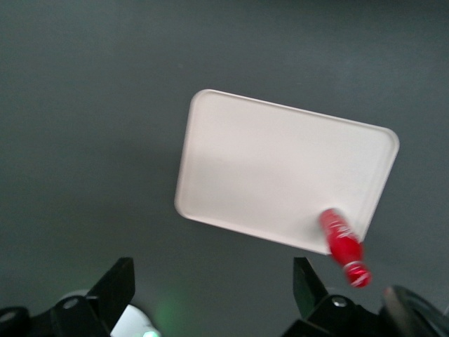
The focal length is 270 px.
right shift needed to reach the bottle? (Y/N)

Y.

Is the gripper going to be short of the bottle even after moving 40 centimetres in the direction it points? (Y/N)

N.

